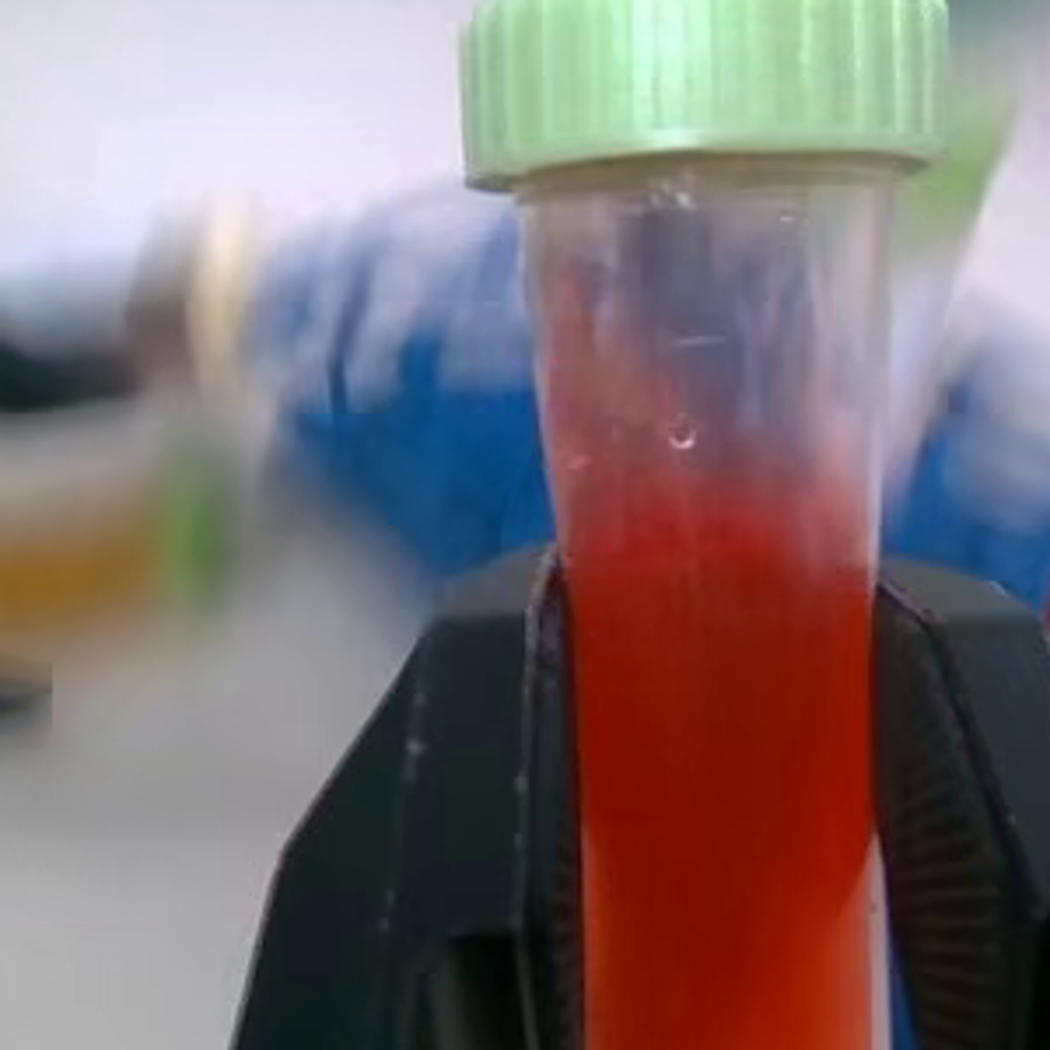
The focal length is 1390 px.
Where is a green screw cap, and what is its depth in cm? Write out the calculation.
Location: (694, 54)
Opposite edges: (464, 77), (946, 49)
Size in the image = sqrt((946 - 464)^2 + (77 - 49)^2) = 483 px
Physical size ≈ 3.1 cm
Distance = focal length * physical size / size in the image = 1390 * 3.1 / 483 = 8.9 cm
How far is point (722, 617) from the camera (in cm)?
9.3
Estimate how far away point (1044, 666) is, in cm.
8.4
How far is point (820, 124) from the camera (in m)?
0.08
